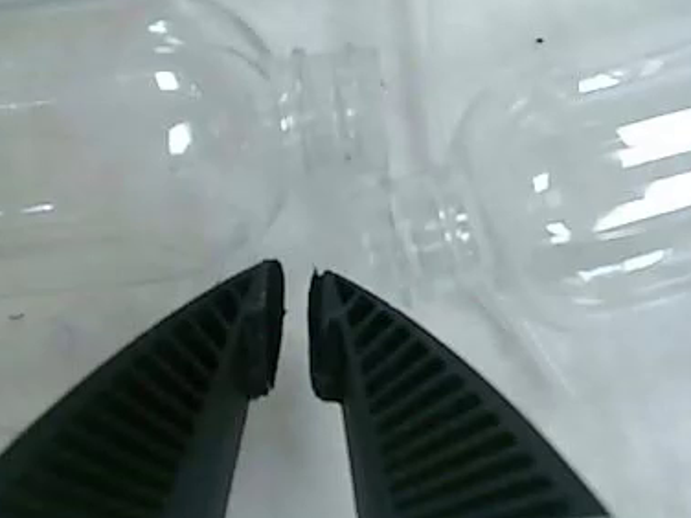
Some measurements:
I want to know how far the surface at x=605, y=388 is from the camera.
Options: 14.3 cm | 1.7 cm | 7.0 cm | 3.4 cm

14.3 cm

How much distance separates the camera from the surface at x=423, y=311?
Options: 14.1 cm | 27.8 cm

14.1 cm

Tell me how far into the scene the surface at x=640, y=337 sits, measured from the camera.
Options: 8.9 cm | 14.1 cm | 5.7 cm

14.1 cm

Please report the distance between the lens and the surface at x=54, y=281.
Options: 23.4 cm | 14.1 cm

14.1 cm

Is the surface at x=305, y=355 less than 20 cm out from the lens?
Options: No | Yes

Yes

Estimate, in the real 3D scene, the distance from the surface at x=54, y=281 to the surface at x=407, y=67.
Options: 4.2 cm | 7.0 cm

7.0 cm

